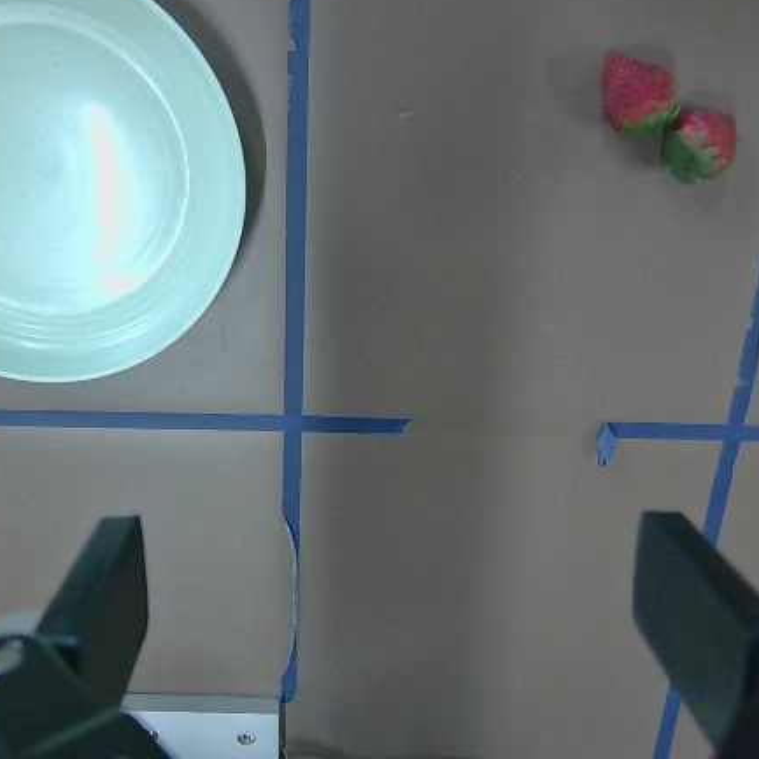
Input: Could you tell me how far apart the pale green plate at (25, 149) and the strawberry at (640, 106) really are?
[1] 913 millimetres [2] 507 millimetres [3] 282 millimetres
Output: [3] 282 millimetres
Input: distance from camera to the pale green plate at (25, 149)?
[1] 753 millimetres [2] 388 millimetres
Output: [2] 388 millimetres
Input: the strawberry at (640, 106) how wide
[1] 29 millimetres [2] 18 millimetres
Output: [1] 29 millimetres
Input: distance from camera to the strawberry at (640, 106)?
[1] 237 millimetres [2] 359 millimetres
Output: [2] 359 millimetres
